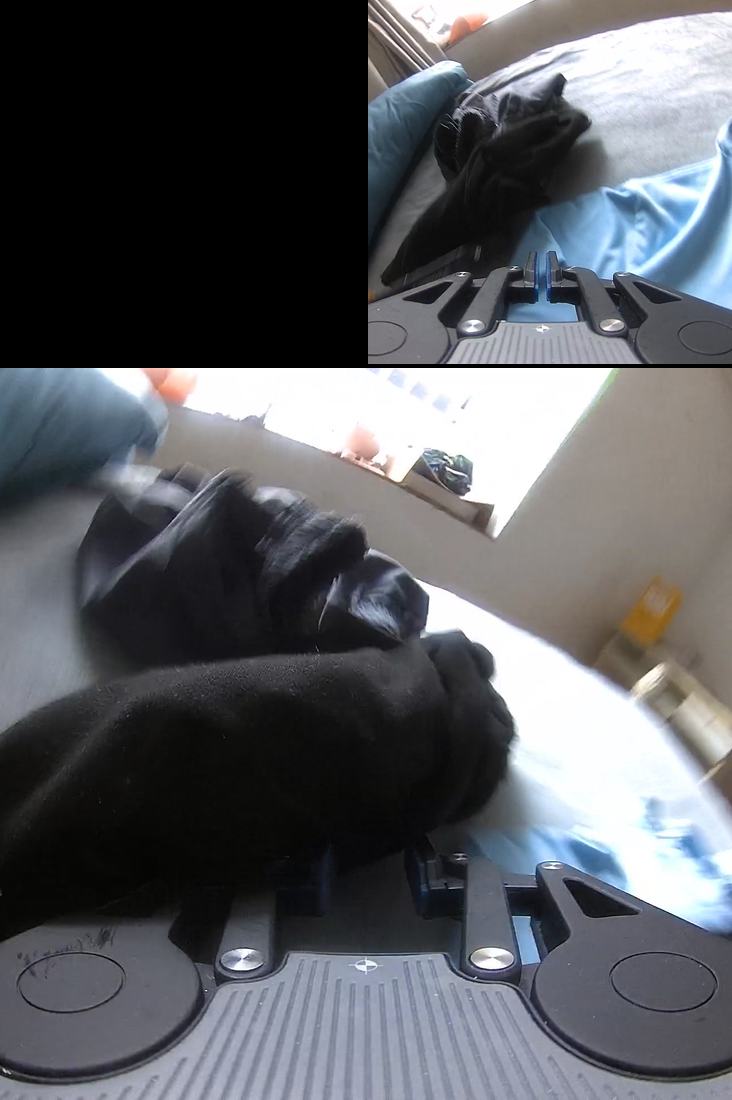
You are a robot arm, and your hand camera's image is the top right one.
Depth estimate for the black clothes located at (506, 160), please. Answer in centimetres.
22.9 centimetres
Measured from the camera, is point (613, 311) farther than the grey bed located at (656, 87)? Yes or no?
no
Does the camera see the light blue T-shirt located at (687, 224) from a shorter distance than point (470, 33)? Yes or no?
yes
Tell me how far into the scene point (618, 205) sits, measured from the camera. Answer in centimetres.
20.6 centimetres
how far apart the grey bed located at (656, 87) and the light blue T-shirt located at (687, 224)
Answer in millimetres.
214 millimetres
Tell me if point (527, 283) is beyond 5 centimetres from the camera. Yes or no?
yes
